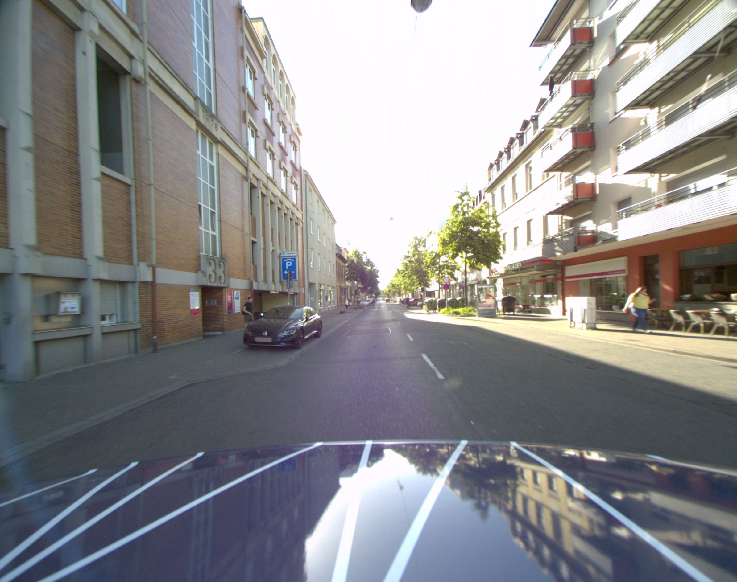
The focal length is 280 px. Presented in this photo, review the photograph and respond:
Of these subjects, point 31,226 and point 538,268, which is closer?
point 31,226

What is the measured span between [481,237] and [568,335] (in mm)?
12980

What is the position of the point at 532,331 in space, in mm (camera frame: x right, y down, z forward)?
(8234, 2035, 13981)

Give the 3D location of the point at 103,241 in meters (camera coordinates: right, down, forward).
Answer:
(-6.77, -1.26, 7.24)

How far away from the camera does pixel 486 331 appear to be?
14297 mm

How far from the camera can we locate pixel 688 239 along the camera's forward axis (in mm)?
10914

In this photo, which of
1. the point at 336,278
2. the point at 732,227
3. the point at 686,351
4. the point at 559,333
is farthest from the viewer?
the point at 336,278

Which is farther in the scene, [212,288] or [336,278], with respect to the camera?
[336,278]

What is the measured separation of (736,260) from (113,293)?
24.8m

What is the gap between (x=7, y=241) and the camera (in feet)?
17.4

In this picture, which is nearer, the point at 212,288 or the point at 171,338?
the point at 171,338

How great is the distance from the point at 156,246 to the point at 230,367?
461 cm

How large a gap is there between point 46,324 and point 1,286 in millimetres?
1051

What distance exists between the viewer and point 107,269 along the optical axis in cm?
720

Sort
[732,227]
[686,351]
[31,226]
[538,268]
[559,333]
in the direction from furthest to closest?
[538,268]
[559,333]
[732,227]
[686,351]
[31,226]

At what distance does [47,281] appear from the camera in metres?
5.90

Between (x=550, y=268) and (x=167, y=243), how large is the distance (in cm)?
2108

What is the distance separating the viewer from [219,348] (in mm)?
9958

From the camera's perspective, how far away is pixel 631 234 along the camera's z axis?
468 inches

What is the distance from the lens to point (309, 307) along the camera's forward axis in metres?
25.9

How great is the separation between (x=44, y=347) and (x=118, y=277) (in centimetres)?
233

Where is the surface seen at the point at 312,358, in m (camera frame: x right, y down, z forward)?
(-1.71, 2.09, 8.56)

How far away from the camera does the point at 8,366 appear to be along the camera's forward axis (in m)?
5.23
